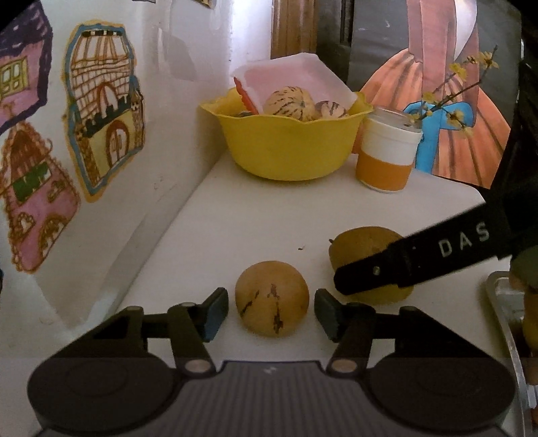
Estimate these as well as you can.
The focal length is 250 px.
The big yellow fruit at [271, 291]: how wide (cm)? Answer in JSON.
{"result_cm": 4.3}

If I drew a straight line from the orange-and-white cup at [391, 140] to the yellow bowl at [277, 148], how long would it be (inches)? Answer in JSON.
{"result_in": 5.6}

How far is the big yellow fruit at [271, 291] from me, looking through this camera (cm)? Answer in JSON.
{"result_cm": 13.4}

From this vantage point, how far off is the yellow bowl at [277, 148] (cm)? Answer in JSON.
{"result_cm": 24.7}

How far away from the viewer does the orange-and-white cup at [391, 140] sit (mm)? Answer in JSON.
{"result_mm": 262}

